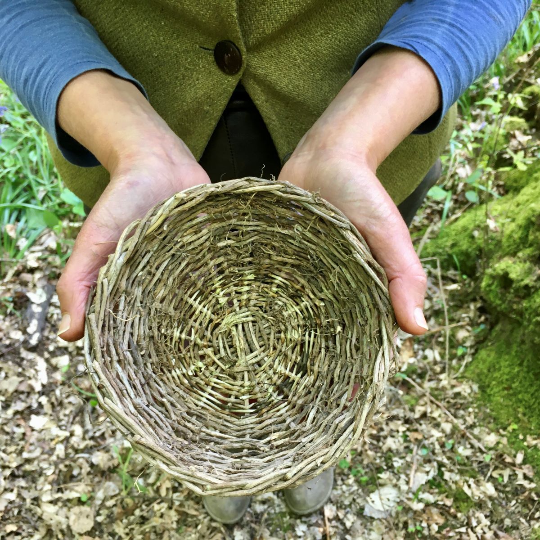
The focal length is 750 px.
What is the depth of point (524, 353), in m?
0.695
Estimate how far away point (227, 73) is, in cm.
54.5
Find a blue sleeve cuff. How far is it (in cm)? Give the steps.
Location: (51, 119)
Edge pixels: (62, 155), (94, 61)
Apparent span = sqrt((94 - 62)^2 + (155 - 61)^2) = 99 px
True span: about 7.2 cm
Distance = focal length * true span / apparent span = 750 * 7.2 / 99 = 54.5 cm
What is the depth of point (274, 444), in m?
0.541
